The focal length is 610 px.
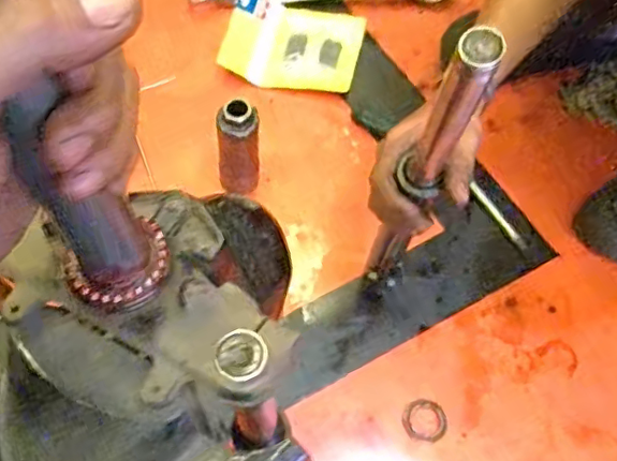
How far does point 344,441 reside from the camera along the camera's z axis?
2.314 ft

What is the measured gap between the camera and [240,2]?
0.973 m

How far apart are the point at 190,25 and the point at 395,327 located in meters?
0.563

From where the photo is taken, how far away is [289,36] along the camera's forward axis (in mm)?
976

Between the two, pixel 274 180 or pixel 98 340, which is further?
pixel 274 180

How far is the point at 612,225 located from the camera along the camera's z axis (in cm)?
84.4

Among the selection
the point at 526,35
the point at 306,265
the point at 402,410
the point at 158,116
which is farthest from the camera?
the point at 158,116

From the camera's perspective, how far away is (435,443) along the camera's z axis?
2.340 feet

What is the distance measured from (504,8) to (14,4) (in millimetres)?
554

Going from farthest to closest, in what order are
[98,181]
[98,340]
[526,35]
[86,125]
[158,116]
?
[158,116]
[526,35]
[98,340]
[98,181]
[86,125]

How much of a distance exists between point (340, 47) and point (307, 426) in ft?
1.892

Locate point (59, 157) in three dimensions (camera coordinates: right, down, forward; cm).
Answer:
(-7.6, -2.3, 18.1)

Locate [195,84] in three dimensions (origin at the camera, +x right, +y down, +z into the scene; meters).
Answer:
(-0.172, -0.218, 0.929)

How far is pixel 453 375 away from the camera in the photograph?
0.755 meters

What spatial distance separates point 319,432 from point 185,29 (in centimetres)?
64.3

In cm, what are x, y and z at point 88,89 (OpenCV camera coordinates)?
(-6.6, -4.2, 18.0)

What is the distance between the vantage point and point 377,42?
1.042 m

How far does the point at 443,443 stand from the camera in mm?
715

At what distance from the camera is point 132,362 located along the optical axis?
0.967 ft

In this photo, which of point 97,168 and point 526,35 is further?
point 526,35

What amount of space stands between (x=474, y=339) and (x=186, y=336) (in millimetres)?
575

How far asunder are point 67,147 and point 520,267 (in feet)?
2.440

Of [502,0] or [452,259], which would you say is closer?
[502,0]
